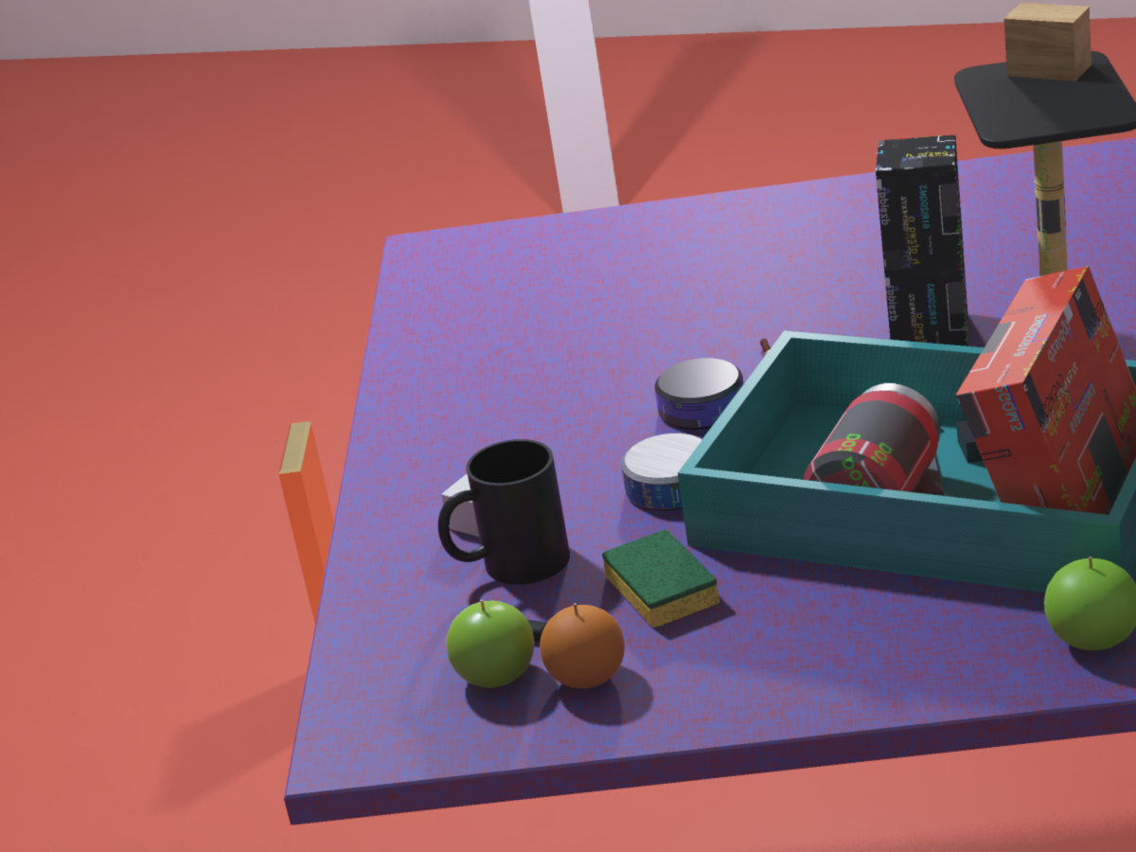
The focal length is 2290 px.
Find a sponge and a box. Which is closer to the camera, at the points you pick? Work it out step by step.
Sponge: at (661, 577), depth ≈ 192.0 cm
Box: at (922, 239), depth ≈ 218.7 cm
Depths: 192.0 < 218.7
Answer: sponge
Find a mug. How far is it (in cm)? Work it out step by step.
Pixel: (512, 513)
Edges: (487, 446), (511, 583)
Size in pixels = √((511 - 487)² + (583 - 446)²) = 139 px
Physical size ≈ 12.1 cm
Distance = focal length × physical size / size in pixels = 2290 × 12.1 / 139 = 199.3 cm
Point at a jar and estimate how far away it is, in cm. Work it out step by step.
Pixel: (880, 441)
Edges: (838, 422), (924, 474)
Size in pixels = √((924 - 838)² + (474 - 422)²) = 100 px
Physical size ≈ 8.5 cm
Distance = focal length × physical size / size in pixels = 2290 × 8.5 / 100 = 194.7 cm
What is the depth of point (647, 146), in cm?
505.0
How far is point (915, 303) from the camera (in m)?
2.222
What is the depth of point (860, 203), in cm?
256.2
